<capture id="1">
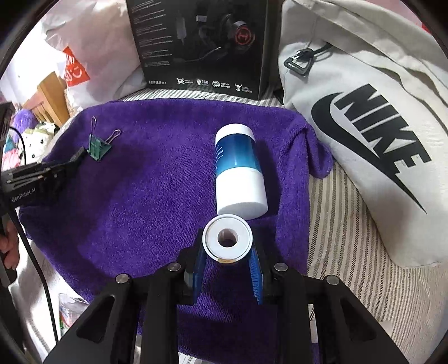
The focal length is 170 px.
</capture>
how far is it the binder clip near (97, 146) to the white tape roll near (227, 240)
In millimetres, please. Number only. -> 190
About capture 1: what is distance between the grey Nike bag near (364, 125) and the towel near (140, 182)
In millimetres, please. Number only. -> 211
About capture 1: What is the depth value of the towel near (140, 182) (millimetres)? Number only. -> 153
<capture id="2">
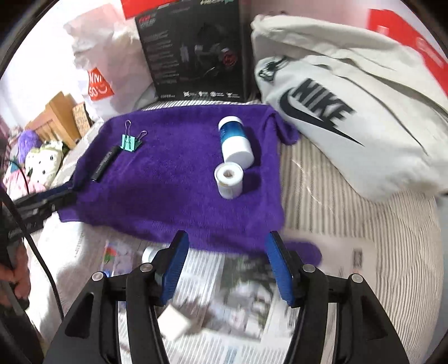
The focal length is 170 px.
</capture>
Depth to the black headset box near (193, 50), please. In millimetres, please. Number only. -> 234
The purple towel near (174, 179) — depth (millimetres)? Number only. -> 219
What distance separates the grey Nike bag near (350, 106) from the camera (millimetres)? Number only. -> 141
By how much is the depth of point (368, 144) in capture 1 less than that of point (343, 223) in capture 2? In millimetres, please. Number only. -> 66
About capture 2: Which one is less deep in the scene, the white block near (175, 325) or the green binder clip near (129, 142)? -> white block
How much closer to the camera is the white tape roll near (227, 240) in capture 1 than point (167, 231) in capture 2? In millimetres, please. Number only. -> 41
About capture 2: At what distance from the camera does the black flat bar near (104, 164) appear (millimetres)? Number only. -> 240
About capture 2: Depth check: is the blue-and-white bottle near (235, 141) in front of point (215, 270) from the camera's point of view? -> no
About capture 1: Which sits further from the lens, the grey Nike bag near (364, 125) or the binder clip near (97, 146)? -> binder clip
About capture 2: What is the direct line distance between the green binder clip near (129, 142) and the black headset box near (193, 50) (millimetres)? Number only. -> 204
